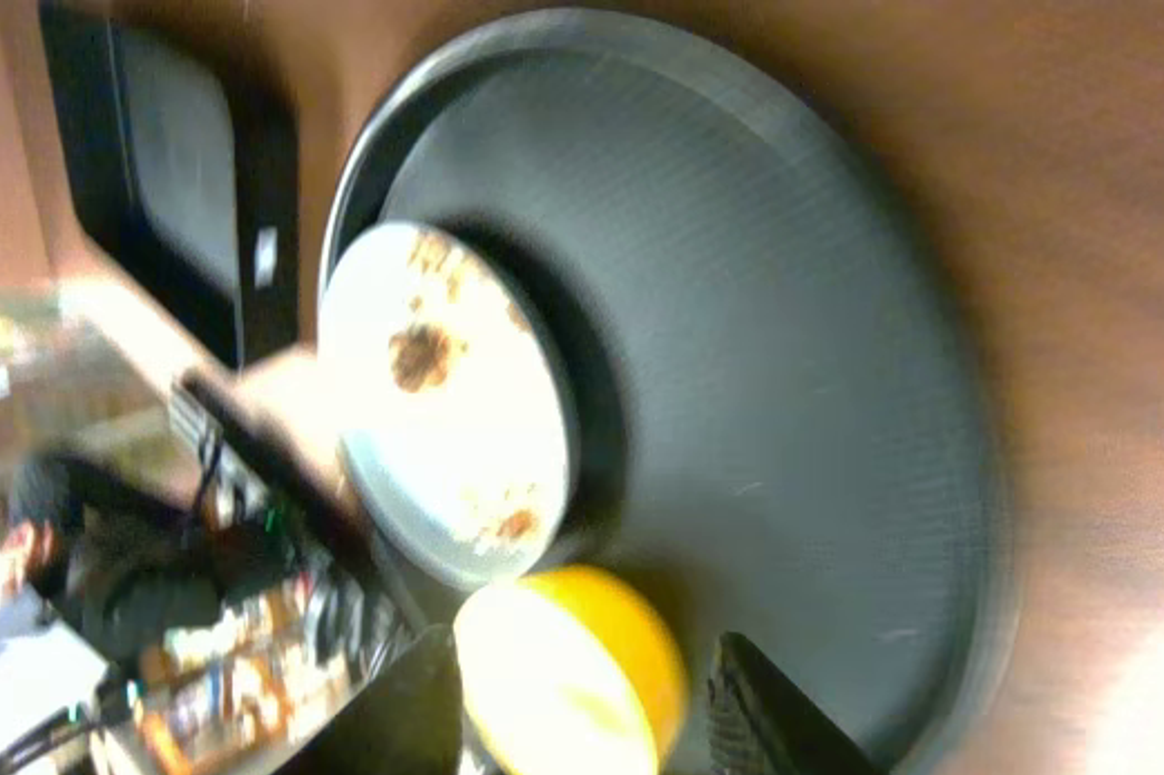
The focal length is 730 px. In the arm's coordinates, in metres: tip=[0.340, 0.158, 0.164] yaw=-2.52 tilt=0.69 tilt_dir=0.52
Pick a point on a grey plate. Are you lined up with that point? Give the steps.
Grey plate: pixel (702, 237)
Going straight down, the gripper lands at: (943, 362)
Gap right in the image ≈ -0.086 m
Gap up in the image ≈ 0.029 m
Image right, in the arm's axes = (cos(yaw), sin(yaw)) = (cos(-2.52), sin(-2.52)) = (-0.813, -0.582)
Image up, in the arm's axes = (-sin(yaw), cos(yaw)) = (0.582, -0.813)
Move = gap right · image right + gap up · image up = -0.086 · (-0.813, -0.582) + 0.029 · (0.582, -0.813) = (0.087, 0.026) m
Target = tip + move = (0.340, 0.158) + (0.087, 0.026) = (0.427, 0.184) m
Distance to move = √(0.087² + 0.026²) = 0.091 m
Lined up (within 0.02 m)? 0.091 ≥ 0.02, so no
